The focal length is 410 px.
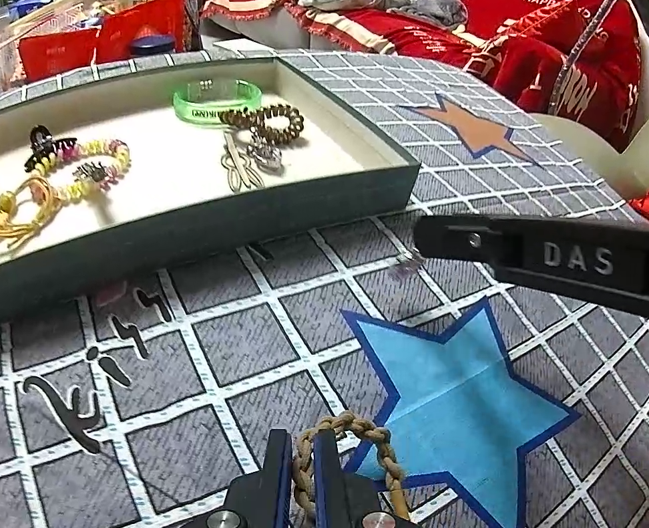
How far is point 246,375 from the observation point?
16.2 centimetres

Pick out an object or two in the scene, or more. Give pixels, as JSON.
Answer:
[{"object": "tan braided rope bracelet", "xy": [372, 434]}]

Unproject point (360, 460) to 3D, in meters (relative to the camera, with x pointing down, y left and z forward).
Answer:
(0.074, -0.015, 0.144)

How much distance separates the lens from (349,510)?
7.4 cm

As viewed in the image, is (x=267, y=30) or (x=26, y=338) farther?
(x=267, y=30)

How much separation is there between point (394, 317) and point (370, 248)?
48mm

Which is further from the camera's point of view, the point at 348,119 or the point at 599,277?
the point at 348,119

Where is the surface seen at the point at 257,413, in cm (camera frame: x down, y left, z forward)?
(5.7, 2.6, 15.1)

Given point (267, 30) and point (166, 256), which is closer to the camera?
point (166, 256)

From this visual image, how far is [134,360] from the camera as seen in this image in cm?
15.6

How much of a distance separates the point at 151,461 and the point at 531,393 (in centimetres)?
17.8

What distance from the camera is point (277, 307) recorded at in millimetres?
190

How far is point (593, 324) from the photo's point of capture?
23.2 centimetres

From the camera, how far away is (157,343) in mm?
163

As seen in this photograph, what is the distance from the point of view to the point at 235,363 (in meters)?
0.165

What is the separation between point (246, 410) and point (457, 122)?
1.249 ft

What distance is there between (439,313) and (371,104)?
266 millimetres

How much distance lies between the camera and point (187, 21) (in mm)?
807
